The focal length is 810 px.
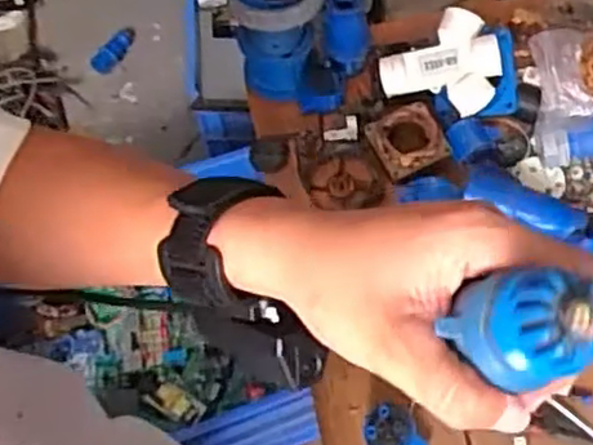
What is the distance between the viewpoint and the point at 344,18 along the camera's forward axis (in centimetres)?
95.0

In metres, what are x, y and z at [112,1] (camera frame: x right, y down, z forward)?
(-0.457, -0.553, 2.062)

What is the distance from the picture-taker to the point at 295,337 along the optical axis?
365 millimetres

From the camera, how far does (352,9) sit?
949mm

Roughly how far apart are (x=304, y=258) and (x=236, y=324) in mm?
75

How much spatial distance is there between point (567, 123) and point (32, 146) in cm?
67.4

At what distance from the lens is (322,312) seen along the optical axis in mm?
310

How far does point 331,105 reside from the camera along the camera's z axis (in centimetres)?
102.7

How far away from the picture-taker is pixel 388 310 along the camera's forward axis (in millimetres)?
295

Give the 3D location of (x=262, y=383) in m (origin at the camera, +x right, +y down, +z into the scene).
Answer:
(-0.051, 0.259, 1.388)

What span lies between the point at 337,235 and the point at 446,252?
46mm

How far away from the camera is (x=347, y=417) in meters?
0.91

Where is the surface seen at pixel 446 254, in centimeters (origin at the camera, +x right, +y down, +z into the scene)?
(5.5, 1.2, 29.5)

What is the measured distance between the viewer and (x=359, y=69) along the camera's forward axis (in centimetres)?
105.4

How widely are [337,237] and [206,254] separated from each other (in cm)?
5.8

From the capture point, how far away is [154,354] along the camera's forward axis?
1.50 meters
